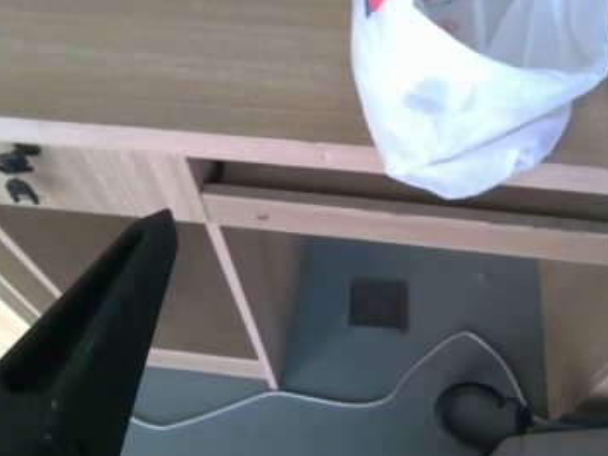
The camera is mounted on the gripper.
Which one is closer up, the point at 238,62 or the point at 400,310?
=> The point at 238,62.
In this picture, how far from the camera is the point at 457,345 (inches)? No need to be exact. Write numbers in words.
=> Forty-two inches.
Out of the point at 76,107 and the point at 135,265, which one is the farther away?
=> The point at 76,107.
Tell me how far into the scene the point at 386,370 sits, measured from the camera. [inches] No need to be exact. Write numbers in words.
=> Forty-one inches.
